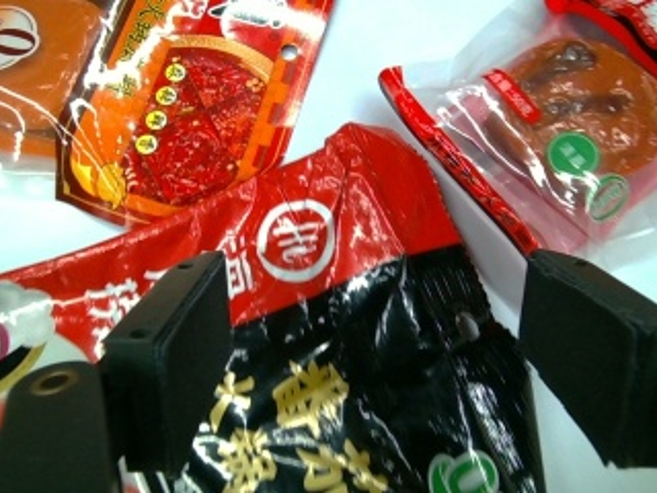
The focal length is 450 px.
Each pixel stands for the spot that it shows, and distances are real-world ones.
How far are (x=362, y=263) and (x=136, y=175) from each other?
4.04 inches

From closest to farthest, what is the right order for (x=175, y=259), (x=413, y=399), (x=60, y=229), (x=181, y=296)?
(x=181, y=296) → (x=413, y=399) → (x=175, y=259) → (x=60, y=229)

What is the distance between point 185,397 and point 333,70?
0.527 feet

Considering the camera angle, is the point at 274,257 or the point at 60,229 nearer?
the point at 274,257

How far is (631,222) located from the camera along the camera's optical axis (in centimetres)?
16.7

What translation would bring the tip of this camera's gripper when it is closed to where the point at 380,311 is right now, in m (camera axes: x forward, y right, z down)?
(0.023, 0.005, 0.013)

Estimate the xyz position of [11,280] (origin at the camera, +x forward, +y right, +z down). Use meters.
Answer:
(0.144, -0.102, 0.011)

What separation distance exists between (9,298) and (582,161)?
19.6 centimetres

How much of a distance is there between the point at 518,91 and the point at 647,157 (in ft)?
0.167

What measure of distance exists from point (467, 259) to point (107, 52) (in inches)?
6.66

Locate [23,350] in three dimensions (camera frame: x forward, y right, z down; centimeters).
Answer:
(14.0, -9.5, 3.2)

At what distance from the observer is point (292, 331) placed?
138mm

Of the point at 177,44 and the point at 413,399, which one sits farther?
the point at 177,44

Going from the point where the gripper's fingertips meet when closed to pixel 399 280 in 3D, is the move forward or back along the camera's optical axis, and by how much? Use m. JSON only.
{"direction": "forward", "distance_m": 0.025}

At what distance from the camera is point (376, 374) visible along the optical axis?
0.429ft

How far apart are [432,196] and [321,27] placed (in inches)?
3.98

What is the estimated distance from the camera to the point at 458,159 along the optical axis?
0.164m

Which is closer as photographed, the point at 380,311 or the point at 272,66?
the point at 380,311

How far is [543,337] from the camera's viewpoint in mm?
88

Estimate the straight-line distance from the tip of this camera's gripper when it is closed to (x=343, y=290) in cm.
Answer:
2.7

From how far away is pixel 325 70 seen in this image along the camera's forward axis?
195mm

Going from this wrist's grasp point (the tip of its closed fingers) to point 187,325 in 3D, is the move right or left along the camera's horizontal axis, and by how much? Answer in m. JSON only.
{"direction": "left", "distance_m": 0.034}

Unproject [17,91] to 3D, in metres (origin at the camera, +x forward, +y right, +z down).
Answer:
(0.181, -0.125, -0.063)

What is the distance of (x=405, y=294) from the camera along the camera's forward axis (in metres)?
0.136

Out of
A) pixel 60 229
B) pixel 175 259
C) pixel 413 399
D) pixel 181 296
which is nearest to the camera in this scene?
pixel 181 296

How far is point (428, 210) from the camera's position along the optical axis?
150mm

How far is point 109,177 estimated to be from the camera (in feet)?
0.588
